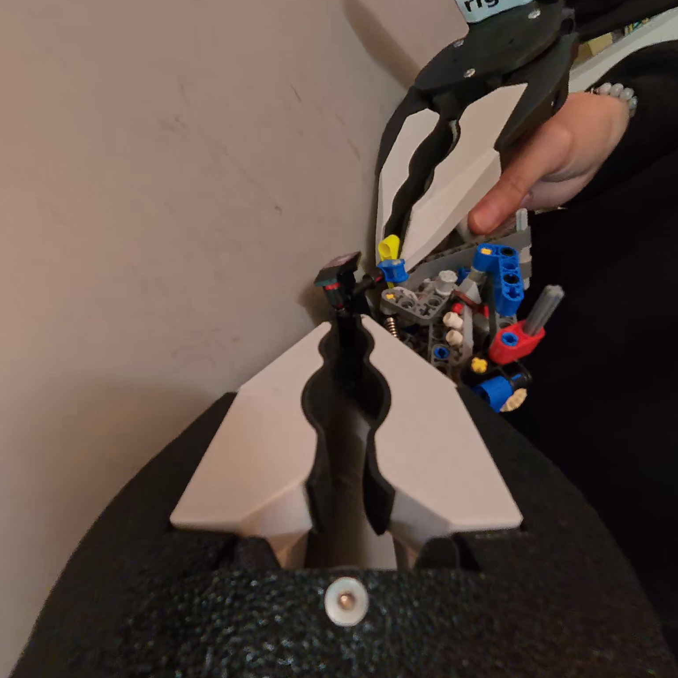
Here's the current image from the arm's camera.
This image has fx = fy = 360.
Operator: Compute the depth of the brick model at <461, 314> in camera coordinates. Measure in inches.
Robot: 5.5 in
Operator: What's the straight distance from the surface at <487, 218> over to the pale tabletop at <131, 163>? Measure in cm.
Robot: 15.2 cm
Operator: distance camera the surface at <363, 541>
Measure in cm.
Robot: 14.8 cm
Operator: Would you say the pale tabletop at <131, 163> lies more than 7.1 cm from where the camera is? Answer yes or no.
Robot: yes
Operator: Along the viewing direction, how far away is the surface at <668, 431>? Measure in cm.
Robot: 14.6 cm
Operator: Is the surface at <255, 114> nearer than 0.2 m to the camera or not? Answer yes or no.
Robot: yes
